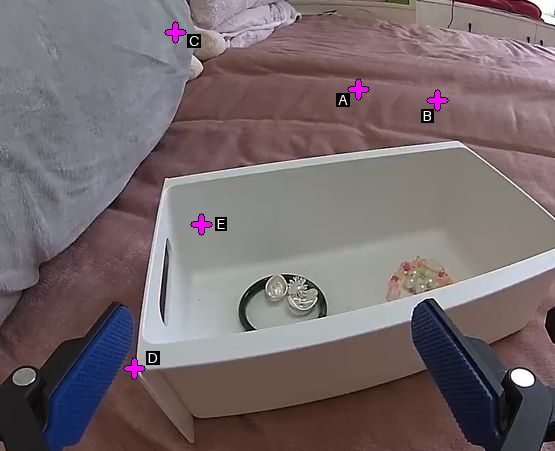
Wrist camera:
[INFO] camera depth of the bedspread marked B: 0.523m
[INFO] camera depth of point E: 0.303m
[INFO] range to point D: 0.245m
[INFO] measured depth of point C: 0.388m
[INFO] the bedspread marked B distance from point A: 0.141m
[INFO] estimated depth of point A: 0.569m
